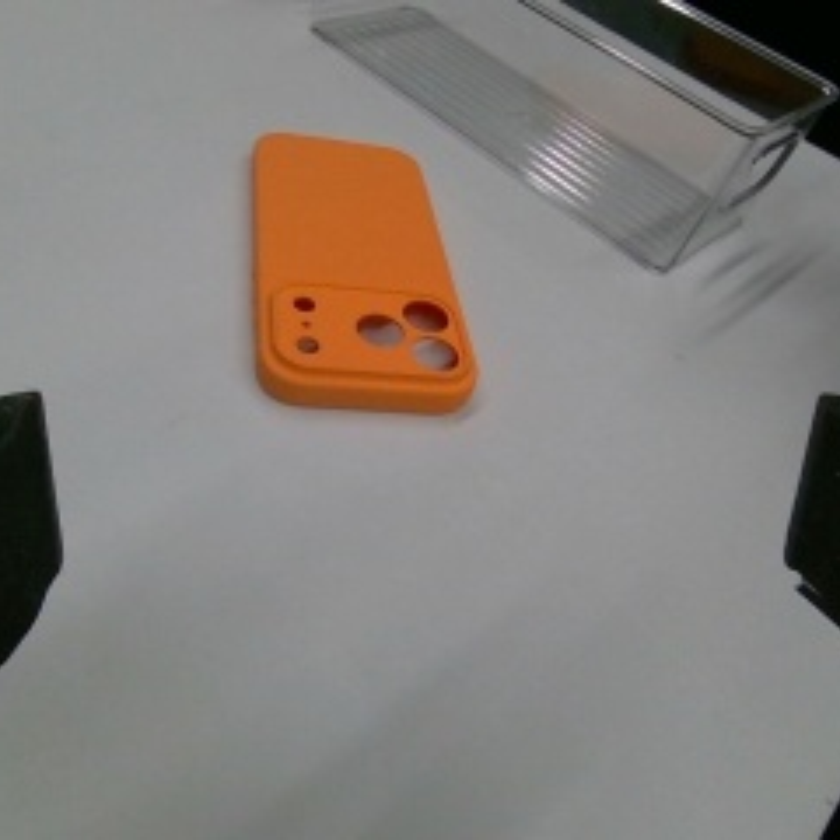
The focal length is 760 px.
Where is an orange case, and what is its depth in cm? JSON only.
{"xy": [362, 330], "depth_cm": 26.8}
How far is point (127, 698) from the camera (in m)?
0.177
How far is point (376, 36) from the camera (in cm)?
44.8
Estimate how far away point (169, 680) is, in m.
0.182
